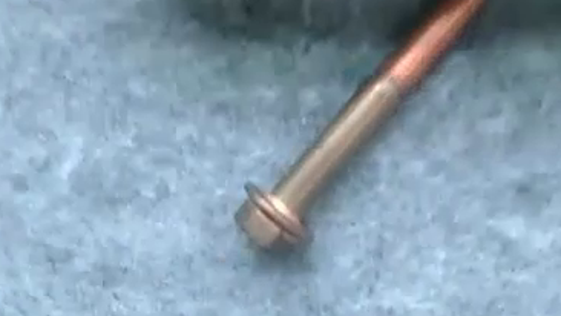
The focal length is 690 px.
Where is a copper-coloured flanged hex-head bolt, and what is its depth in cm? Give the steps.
Pixel: (270, 215)
Edge pixels: (249, 237), (462, 32)
Size in pixels = √((462 − 249)² + (237 − 32)²) = 296 px
True size ≈ 6.4 cm
Depth = focal length × true size ÷ size in pixels = 690 × 6.4 ÷ 296 = 14.9 cm
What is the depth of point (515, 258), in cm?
15.4
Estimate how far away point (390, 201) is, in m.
0.16
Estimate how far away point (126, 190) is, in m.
0.18
